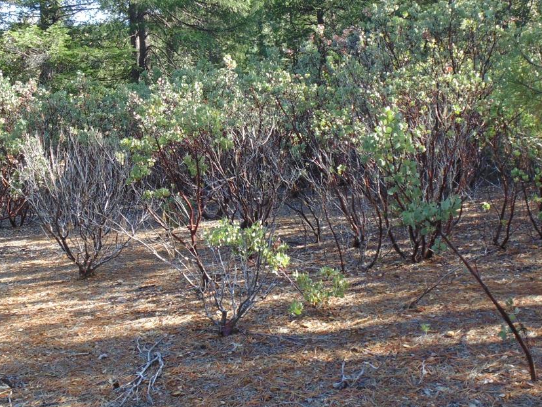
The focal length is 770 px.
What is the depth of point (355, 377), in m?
4.64
